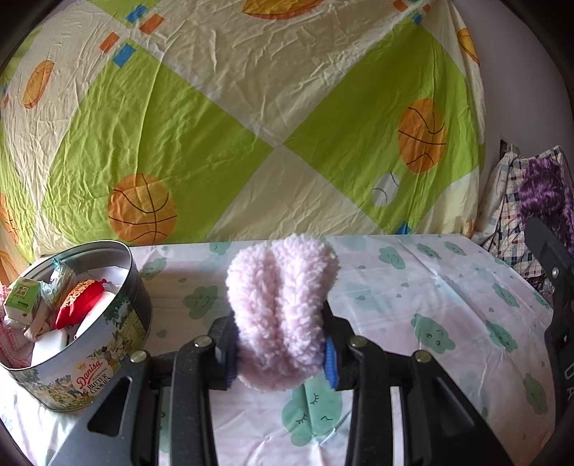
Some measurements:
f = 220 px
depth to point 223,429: 118 mm
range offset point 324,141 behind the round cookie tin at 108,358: 208 mm
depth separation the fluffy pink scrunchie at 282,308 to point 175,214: 264 mm
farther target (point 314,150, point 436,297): Point 314,150
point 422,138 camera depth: 332 mm
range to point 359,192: 386 mm
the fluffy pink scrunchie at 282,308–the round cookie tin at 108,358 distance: 174 mm
